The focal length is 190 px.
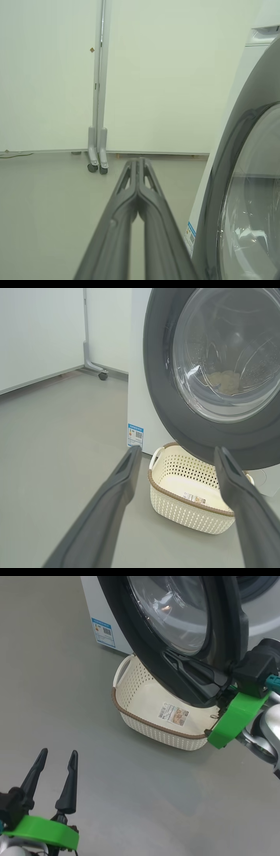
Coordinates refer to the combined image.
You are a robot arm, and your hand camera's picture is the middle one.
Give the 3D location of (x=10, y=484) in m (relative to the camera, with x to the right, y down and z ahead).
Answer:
(-0.418, 0.185, 0.698)

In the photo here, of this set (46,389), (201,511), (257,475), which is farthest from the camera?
(46,389)

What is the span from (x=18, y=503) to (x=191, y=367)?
26.14 inches

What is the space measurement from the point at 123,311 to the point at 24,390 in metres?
0.797

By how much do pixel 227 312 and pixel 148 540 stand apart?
64.0 cm

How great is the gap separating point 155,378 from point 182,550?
48.6 cm

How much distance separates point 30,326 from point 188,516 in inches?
46.19

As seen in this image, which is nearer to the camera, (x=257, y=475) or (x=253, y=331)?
(x=253, y=331)

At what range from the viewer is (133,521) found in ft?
1.899

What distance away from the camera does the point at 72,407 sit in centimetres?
114.1

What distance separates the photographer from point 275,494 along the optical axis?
2.083ft

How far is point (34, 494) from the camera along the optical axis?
2.183ft

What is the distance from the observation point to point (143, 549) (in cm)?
51.1

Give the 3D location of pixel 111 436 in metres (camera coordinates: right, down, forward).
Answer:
(-0.129, 0.042, 0.923)

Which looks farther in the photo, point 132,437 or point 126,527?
point 132,437

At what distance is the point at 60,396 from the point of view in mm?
1238

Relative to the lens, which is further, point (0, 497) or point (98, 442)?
point (98, 442)

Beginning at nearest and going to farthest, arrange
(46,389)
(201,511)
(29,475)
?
(201,511), (29,475), (46,389)

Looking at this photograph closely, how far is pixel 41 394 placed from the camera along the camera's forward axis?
1.258 m

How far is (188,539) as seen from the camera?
0.525 m

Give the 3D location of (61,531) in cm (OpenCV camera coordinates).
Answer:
(-21.1, 28.2, 56.3)

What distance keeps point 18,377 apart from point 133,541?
1.047 metres

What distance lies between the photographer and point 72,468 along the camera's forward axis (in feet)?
2.486
